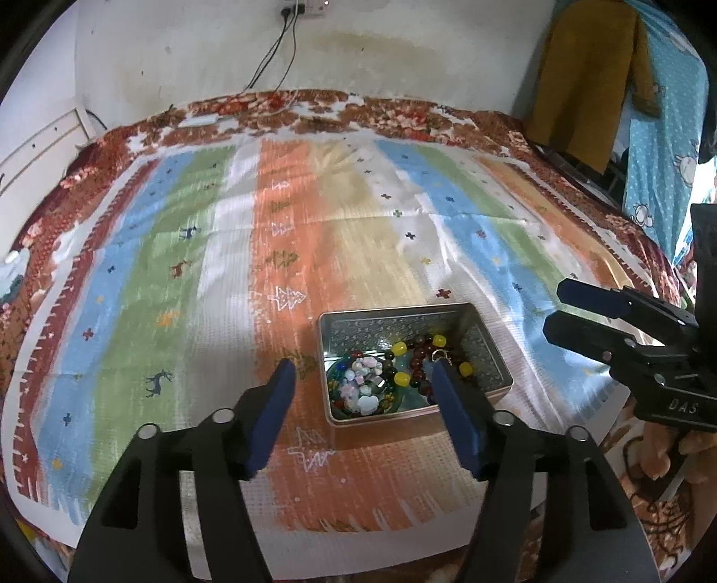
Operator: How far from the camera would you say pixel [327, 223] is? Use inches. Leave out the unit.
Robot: 16.0
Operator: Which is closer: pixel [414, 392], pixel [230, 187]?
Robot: pixel [414, 392]
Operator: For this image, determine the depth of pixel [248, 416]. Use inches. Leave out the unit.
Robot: 2.9
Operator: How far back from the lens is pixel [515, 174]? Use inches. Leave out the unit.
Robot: 30.7
